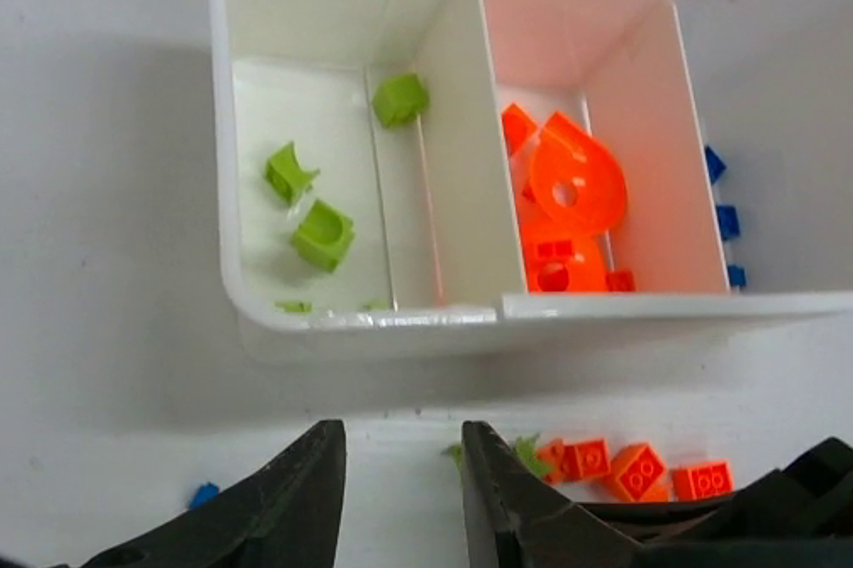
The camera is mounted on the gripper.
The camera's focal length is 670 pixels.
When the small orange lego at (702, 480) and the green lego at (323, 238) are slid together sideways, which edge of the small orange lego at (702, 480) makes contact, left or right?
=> left
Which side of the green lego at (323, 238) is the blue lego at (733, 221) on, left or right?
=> right
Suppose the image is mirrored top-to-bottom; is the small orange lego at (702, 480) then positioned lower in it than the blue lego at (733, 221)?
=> no
